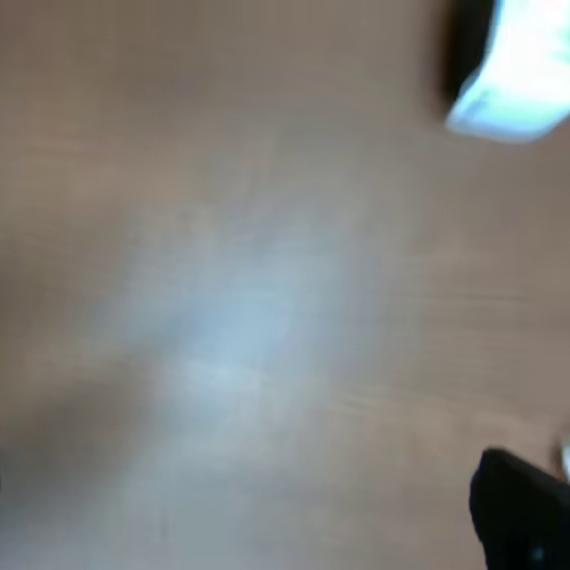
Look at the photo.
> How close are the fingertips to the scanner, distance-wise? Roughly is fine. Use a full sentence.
Right now, the scanner is 0.39 m from the gripper tips.
